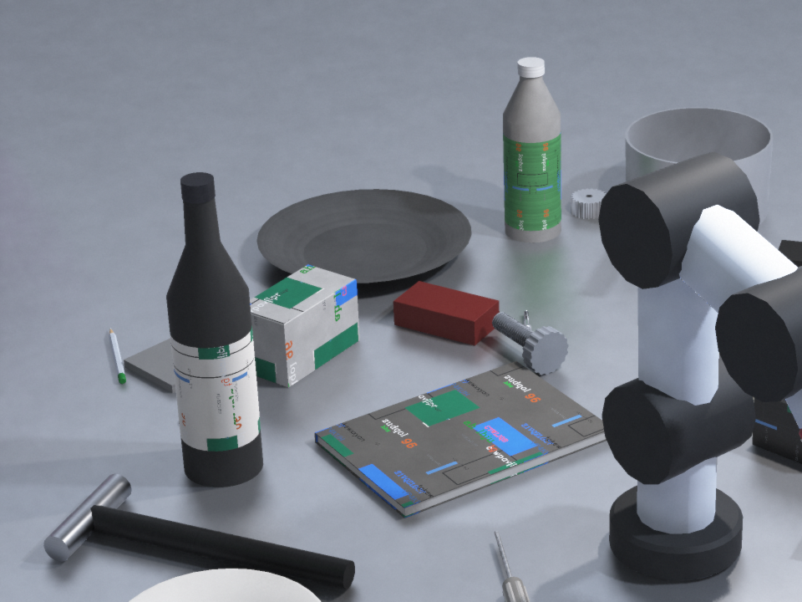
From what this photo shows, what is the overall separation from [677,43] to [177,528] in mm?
1356

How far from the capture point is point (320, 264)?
236.6 cm

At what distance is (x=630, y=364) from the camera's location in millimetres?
2142

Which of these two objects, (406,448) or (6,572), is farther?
(406,448)

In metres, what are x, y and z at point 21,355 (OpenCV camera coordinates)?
(-0.402, 0.058, 2.212)

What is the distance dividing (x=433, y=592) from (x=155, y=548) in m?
0.262

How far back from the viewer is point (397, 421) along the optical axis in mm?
2038

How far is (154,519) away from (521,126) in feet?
2.305

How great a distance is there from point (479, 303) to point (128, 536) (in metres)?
0.510

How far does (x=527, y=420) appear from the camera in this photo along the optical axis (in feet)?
6.657

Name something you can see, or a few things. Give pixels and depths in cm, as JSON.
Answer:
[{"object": "hammer", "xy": [187, 539], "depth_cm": 185.6}, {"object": "block", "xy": [445, 313], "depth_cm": 219.6}]

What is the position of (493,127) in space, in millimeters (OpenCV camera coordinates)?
(120, -225, 2706)

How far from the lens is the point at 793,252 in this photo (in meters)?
2.253

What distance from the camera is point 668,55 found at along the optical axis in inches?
114.47

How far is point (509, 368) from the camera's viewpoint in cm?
212.2

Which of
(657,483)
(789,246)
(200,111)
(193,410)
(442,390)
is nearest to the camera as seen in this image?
(657,483)

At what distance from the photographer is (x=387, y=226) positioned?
2.448 metres

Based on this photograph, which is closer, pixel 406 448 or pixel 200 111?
pixel 406 448
